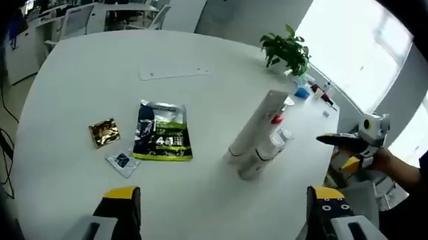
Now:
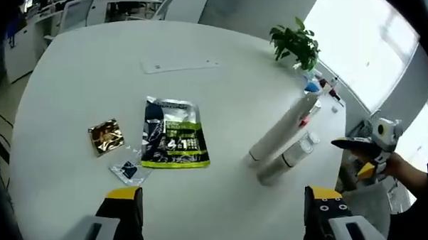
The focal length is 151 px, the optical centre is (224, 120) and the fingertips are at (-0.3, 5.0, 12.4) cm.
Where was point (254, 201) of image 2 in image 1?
[235, 195]
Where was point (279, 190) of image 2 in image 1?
[259, 185]
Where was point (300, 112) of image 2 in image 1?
[268, 109]
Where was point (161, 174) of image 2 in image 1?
[149, 165]
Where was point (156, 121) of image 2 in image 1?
[148, 121]
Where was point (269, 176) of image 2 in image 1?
[247, 170]
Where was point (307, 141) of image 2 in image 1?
[279, 137]
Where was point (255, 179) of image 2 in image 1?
[235, 173]
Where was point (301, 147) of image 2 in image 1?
[271, 141]
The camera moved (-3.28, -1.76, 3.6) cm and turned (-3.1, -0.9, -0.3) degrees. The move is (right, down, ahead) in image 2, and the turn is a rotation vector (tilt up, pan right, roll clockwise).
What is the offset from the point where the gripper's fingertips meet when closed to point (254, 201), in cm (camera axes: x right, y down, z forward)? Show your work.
In image 1: (235, 195)
Lens distortion: too large to triangulate
Depth by eye ≈ 23.9 cm
Right of the camera ≈ 5.4 cm
Down from the camera ≈ 14.5 cm
From the fingertips = (right, down, depth) − fingertips = (5.4, 14.5, 23.9) − (-0.3, 5.0, 12.4) = (5.7, 9.5, 11.5) cm
Would closing now pinch that exact spot? no
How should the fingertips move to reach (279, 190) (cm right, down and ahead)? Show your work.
In image 1: (259, 185)
Lens distortion: too large to triangulate
Depth by eye ≈ 27.3 cm
Right of the camera ≈ 11.4 cm
Down from the camera ≈ 14.5 cm
From the fingertips = (right, down, depth) − fingertips = (11.4, 14.5, 27.3) − (-0.3, 5.0, 12.4) = (11.7, 9.5, 14.9) cm
Would closing now pinch that exact spot? no
